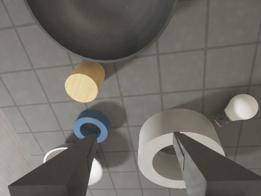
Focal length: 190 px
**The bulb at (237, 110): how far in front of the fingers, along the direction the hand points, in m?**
Around 0.085 meters to go.

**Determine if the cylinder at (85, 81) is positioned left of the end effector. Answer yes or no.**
Yes.

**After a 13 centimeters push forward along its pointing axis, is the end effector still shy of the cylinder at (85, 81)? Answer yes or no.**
No.

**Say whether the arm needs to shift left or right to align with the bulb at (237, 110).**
Right, as far as I can tell.

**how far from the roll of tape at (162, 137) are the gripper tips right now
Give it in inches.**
Looks like 3.9 inches.

